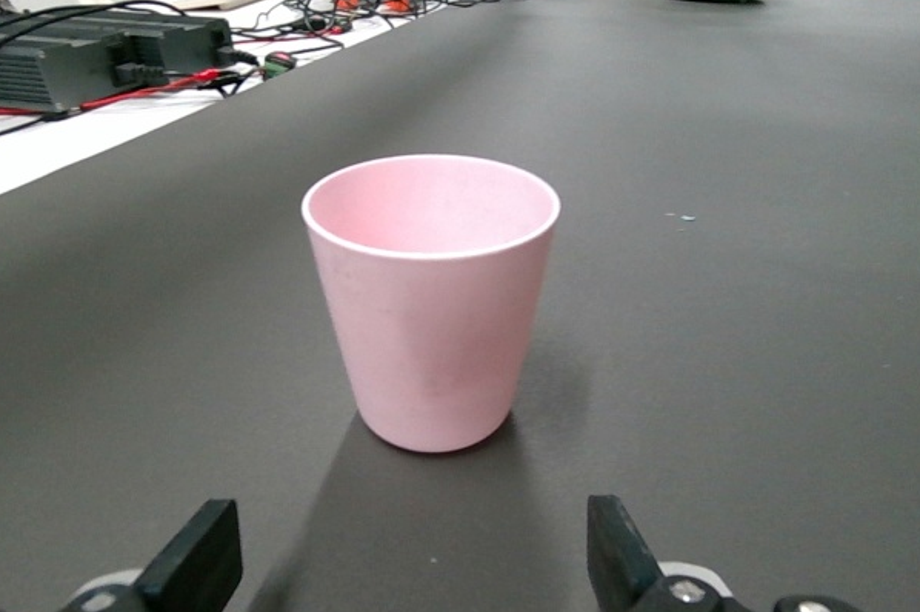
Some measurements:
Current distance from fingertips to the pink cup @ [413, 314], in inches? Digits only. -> 2.4
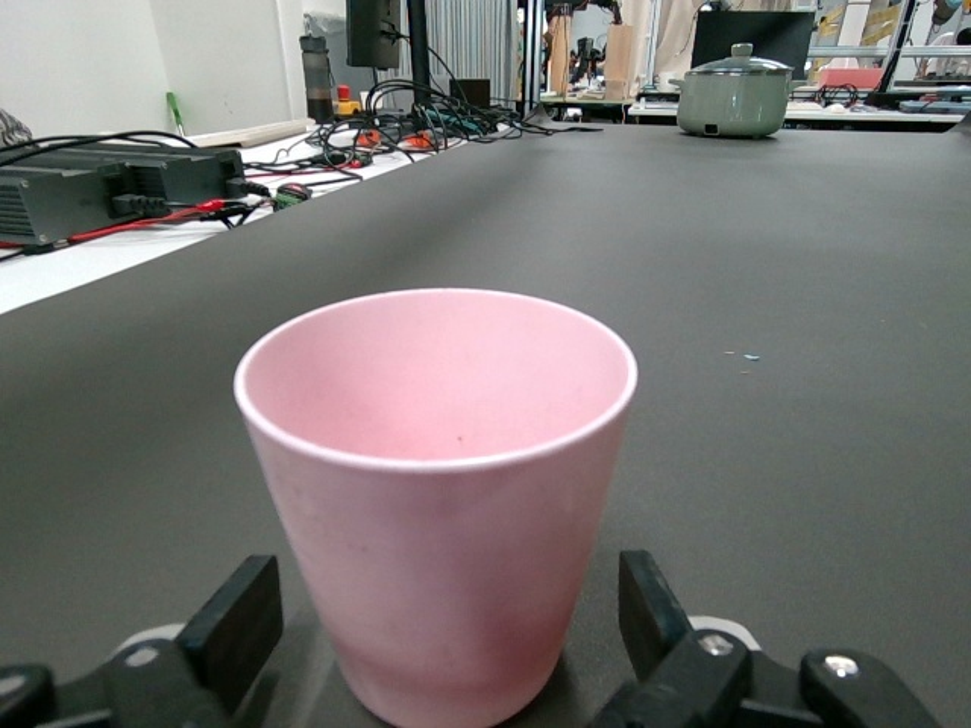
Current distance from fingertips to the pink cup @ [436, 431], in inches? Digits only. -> 1.9
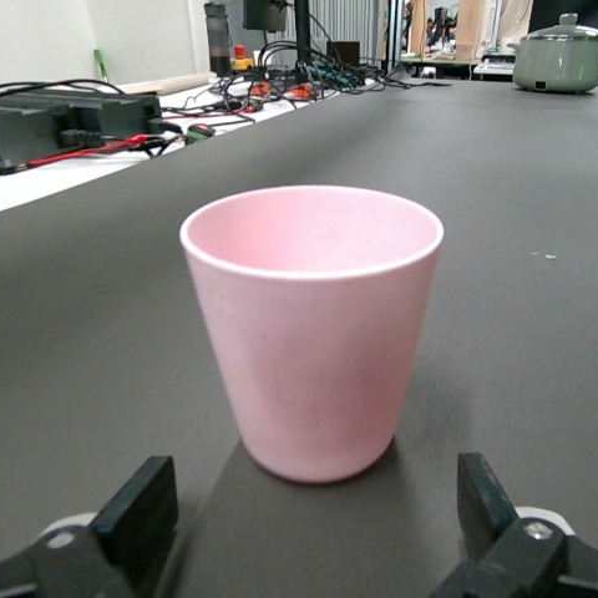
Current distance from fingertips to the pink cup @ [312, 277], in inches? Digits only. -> 3.4
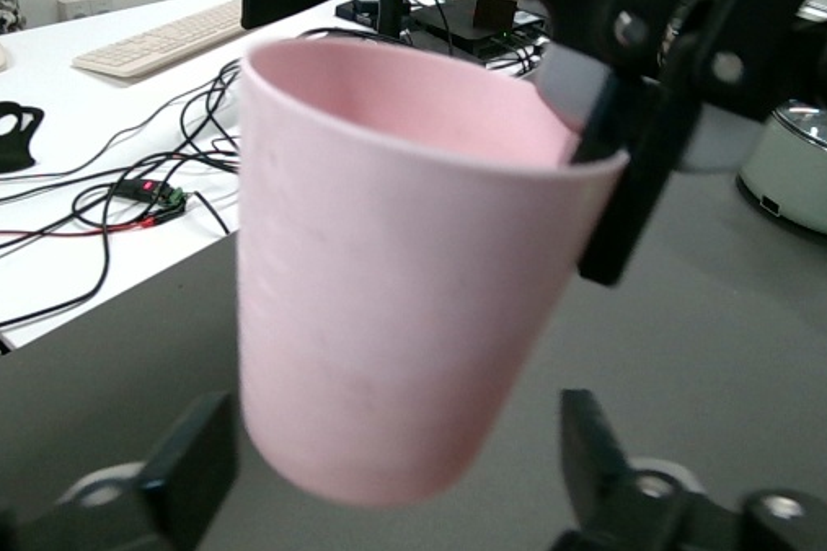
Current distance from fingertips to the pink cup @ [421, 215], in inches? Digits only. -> 3.4
